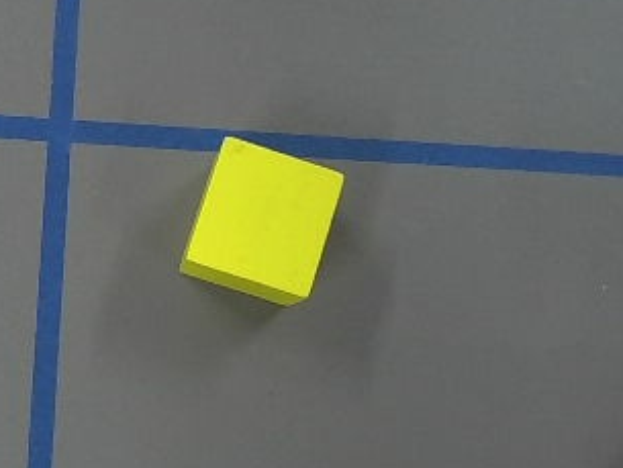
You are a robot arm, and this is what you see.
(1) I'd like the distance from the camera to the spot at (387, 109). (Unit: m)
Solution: 0.427 m
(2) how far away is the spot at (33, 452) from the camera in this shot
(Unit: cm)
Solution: 38.0 cm
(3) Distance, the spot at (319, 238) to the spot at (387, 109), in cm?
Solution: 9.0 cm
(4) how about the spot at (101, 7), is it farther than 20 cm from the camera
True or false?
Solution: true
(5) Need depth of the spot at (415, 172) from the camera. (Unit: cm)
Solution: 42.7 cm
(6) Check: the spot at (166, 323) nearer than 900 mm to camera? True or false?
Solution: true
